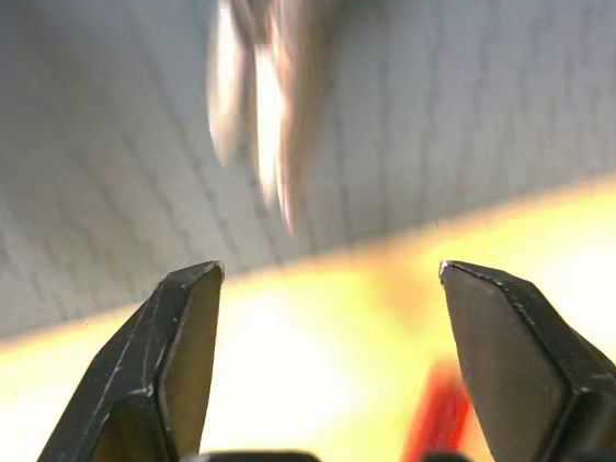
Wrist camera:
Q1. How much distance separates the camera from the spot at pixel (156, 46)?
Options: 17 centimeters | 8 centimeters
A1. 17 centimeters

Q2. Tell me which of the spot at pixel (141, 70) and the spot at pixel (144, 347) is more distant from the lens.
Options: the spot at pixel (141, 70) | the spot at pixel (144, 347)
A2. the spot at pixel (141, 70)

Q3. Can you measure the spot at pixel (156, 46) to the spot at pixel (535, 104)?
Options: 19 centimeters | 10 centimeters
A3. 19 centimeters

